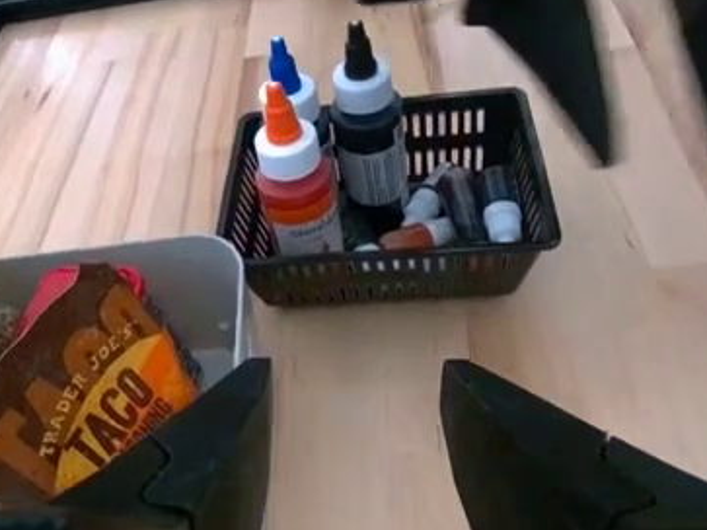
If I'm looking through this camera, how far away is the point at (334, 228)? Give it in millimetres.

298

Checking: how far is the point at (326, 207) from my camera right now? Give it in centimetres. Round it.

28

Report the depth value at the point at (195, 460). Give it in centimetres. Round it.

7

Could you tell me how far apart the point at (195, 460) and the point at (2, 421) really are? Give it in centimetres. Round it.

14

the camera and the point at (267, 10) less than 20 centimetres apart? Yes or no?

no

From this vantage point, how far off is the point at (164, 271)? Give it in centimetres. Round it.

27

